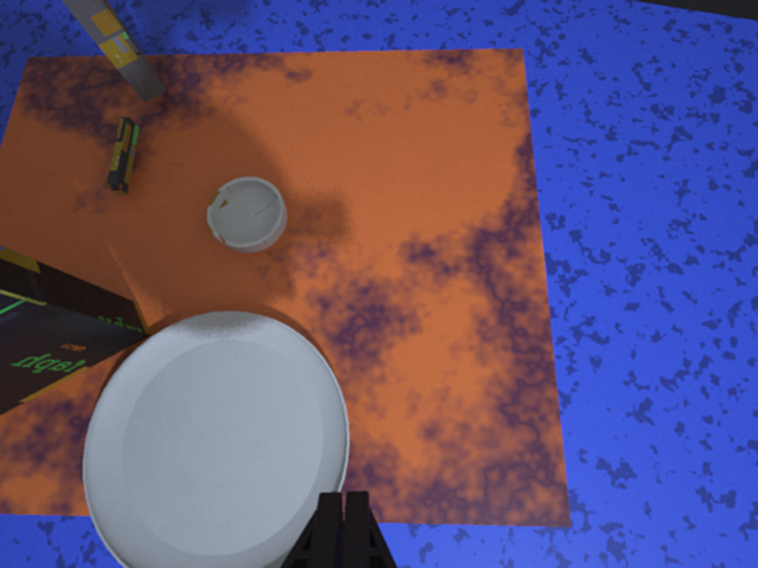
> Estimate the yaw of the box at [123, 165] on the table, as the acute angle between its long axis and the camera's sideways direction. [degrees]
89
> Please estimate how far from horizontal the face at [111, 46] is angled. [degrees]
90
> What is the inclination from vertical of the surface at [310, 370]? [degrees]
69
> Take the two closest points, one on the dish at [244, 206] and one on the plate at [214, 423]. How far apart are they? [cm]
4.2
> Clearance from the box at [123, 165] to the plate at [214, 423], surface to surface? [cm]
10.8
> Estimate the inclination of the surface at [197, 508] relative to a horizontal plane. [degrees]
0
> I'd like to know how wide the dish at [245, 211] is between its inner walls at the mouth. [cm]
4.6
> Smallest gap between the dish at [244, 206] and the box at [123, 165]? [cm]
6.6
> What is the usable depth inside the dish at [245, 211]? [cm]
0.8
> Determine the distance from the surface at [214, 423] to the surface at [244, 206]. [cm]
14.1
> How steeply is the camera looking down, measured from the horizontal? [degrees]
73
